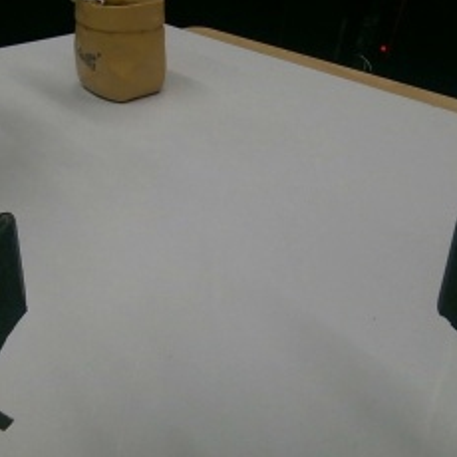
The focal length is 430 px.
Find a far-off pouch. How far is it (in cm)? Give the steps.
Pixel: (120, 44)
Endpoints: (74, 42), (164, 39)
Apparent size = √((164 − 74)² + (42 − 39)²) = 90 px
Real size ≈ 7.5 cm
Distance = focal length × real size ÷ apparent size = 430 × 7.5 ÷ 90 = 35.8 cm
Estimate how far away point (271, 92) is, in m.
0.399
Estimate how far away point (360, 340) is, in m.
0.178
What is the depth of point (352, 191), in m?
0.269
